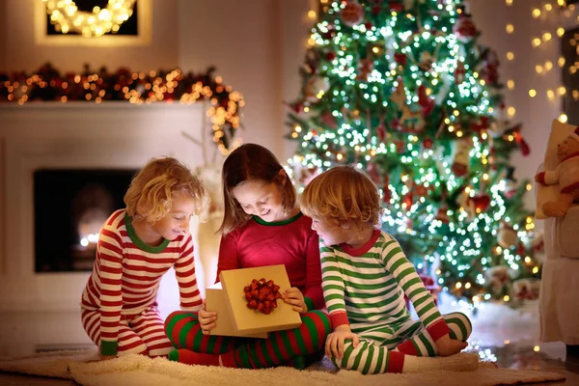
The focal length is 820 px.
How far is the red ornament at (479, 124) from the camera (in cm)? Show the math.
Opposite edges: (470, 124), (489, 124)
Real span ≈ 9.4 cm
Span in the image = 489 - 470 = 19 px
Depth = focal length × real span / span in the image = 820 × 9.4 / 19 = 405.7 cm
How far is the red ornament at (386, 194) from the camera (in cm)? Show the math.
Opposite edges: (387, 183), (387, 203)
Real span ≈ 10.1 cm
Span in the image = 203 - 183 = 20 px
Depth = focal length × real span / span in the image = 820 × 10.1 / 20 = 414.1 cm
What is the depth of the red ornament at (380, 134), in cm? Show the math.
Opposite edges: (381, 124), (381, 142)
Real span ≈ 9.0 cm
Span in the image = 142 - 124 = 18 px
Depth = focal length × real span / span in the image = 820 × 9.0 / 18 = 410.0 cm
